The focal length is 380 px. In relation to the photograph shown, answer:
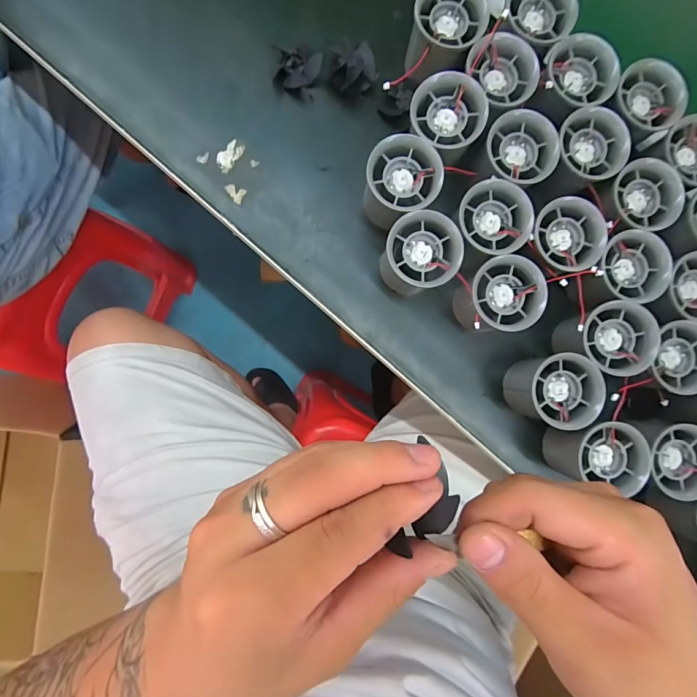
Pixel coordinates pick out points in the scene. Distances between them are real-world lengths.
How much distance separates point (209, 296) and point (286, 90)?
805mm

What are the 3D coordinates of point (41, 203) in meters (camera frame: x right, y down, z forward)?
(-0.410, -0.194, 0.502)

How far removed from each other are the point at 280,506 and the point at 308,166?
0.288m

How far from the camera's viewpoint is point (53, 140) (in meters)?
0.497

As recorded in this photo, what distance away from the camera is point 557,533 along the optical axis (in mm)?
142

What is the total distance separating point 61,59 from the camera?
305mm

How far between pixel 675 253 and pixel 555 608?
29.6 centimetres

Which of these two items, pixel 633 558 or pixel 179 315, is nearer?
pixel 633 558

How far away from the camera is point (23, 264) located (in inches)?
20.24

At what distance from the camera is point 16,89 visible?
476mm

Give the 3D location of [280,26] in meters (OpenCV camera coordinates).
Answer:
(-0.060, -0.284, 0.331)

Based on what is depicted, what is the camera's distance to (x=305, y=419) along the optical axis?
66.3cm

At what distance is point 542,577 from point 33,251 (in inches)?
26.55

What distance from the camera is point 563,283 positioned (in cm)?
28.6

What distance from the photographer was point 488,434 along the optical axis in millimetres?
325

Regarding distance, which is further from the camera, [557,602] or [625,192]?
[625,192]

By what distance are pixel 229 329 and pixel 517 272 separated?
886 mm

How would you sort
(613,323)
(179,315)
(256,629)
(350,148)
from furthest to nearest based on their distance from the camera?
1. (179,315)
2. (350,148)
3. (613,323)
4. (256,629)

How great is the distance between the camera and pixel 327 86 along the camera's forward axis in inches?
12.88

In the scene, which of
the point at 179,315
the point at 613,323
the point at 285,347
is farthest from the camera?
the point at 285,347

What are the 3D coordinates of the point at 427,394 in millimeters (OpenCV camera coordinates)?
(68, 39, 324)

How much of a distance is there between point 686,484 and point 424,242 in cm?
27.9

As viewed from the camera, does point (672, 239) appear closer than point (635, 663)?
No
